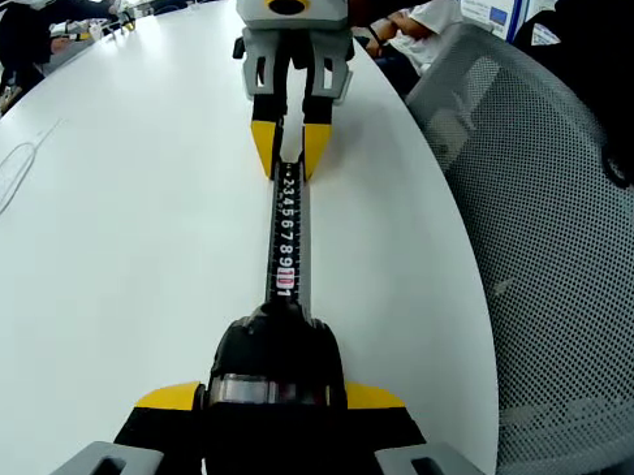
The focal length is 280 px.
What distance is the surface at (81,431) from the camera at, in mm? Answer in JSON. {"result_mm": 99}
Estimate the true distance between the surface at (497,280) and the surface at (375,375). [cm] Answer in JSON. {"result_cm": 15.0}
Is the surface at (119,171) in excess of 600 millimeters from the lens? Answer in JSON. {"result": false}
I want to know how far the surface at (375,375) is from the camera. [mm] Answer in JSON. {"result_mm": 156}
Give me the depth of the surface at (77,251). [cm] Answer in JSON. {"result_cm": 17.7}
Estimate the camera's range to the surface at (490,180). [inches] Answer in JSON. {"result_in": 9.5}
